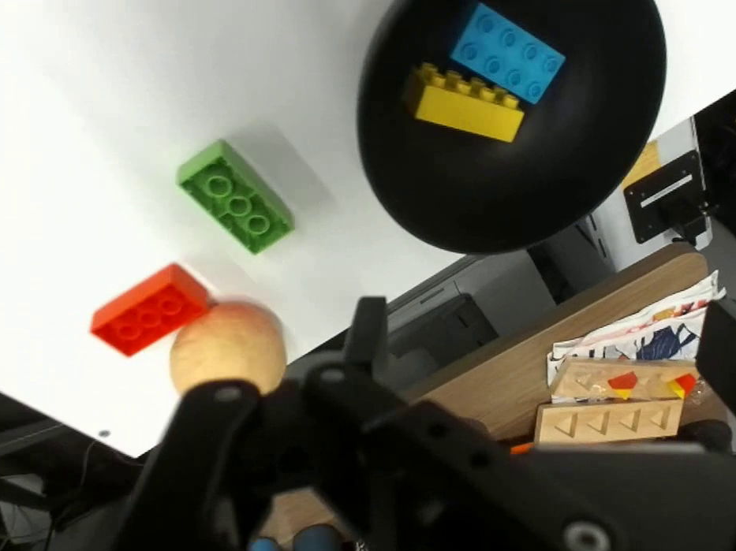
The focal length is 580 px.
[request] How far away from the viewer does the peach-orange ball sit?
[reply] 36.0 cm
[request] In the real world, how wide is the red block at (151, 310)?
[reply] 3.7 cm
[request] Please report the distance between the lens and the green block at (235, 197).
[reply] 33.1 cm
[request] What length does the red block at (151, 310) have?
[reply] 7.0 cm
